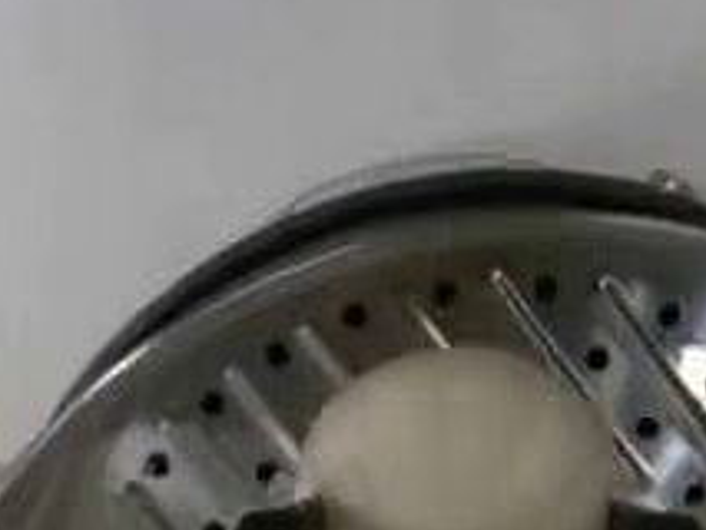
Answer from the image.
**From the camera, how far is the surface at <366, 48> (centimetres)? Answer in JSON.**
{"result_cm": 42.6}

**From the camera, how far is the surface at <531, 260> (centimetres)? Answer in JSON.**
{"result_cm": 29.0}

**From the camera, how far is the surface at <575, 154> (centimetres)? Answer in JSON.**
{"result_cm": 43.3}

